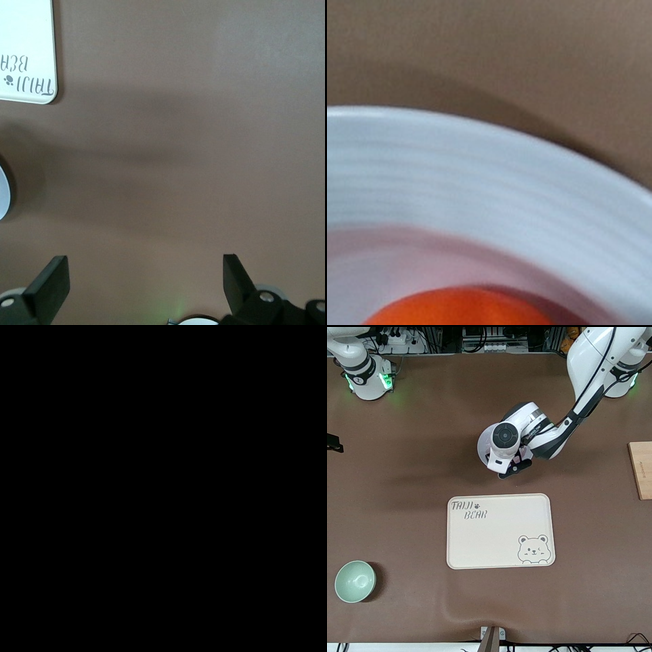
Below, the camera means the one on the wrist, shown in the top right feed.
the plate at 476,194 distance from viewpoint: 12 centimeters.
point 509,78 depth from viewpoint: 13 centimeters.
point 364,201 z distance from camera: 13 centimeters.
point 533,217 z-depth: 12 centimeters.
point 554,6 camera depth: 13 centimeters.
point 443,230 observed depth: 13 centimeters.
